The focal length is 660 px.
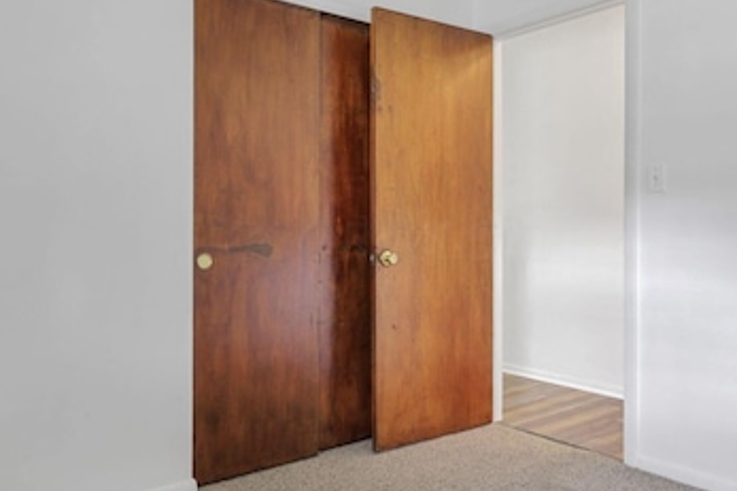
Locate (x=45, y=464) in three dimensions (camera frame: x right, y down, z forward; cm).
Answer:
(-111, 75, 224)

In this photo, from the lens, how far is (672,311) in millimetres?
2748

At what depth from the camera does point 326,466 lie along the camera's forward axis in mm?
2866

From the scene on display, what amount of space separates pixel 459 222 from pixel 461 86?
70 cm

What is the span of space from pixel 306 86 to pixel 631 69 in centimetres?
143

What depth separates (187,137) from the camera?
256cm

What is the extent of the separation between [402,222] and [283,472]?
48.7 inches

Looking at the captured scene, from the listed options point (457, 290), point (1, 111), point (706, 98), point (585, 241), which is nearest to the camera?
point (1, 111)

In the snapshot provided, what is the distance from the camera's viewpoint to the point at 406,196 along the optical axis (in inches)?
123

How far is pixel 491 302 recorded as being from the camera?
3.54 meters

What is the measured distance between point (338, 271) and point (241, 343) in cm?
61

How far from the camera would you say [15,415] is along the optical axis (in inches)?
85.6

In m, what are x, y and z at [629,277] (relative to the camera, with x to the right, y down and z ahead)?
(1.14, 0.14, 2.87)

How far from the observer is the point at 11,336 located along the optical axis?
2162 millimetres

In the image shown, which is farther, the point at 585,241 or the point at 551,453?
the point at 585,241

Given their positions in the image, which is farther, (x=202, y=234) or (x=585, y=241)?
(x=585, y=241)

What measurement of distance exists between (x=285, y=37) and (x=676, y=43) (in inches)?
64.8

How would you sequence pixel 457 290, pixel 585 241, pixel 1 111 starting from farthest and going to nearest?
pixel 585 241, pixel 457 290, pixel 1 111

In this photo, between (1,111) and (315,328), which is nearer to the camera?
(1,111)

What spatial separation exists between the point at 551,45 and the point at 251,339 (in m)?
2.99

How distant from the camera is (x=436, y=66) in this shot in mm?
3237

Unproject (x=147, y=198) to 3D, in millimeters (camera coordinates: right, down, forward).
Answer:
(-831, -176, 2454)

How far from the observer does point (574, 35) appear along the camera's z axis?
434 cm
